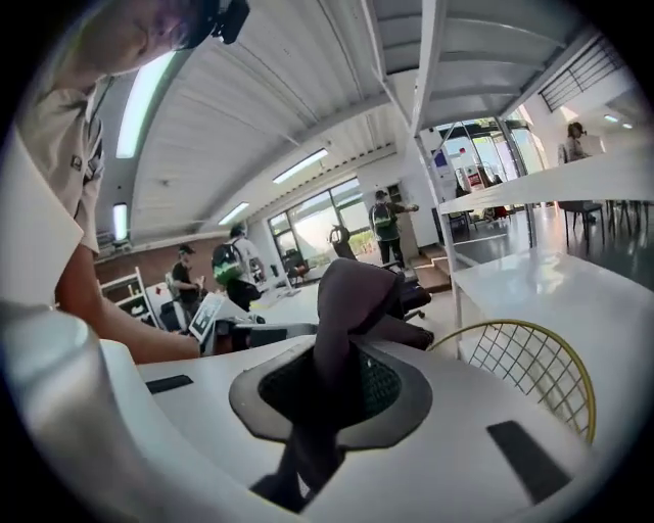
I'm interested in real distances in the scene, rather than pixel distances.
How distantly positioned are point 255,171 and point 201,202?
1.694 metres

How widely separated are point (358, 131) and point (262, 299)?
3.315 m

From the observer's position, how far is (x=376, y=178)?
11.659 feet

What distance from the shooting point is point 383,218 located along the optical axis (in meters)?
2.608

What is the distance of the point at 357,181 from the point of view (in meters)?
4.107

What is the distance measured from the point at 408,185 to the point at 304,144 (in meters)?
2.509

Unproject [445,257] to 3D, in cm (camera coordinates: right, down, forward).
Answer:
(185.3, -3.8, 225.9)

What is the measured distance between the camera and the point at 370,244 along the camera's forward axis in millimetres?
4342

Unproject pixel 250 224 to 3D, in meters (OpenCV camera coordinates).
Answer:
(-3.199, -1.383, 5.408)

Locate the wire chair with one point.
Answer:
(530, 367)

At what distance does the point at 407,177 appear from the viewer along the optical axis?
10.604 ft

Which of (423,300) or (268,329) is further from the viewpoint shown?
(423,300)

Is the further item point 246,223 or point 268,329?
point 246,223

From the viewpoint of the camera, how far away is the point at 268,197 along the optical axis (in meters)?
4.361

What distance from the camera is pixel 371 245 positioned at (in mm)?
4339

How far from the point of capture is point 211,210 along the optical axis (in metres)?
3.306

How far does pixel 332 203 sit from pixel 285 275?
2957 mm

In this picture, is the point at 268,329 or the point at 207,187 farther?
the point at 207,187
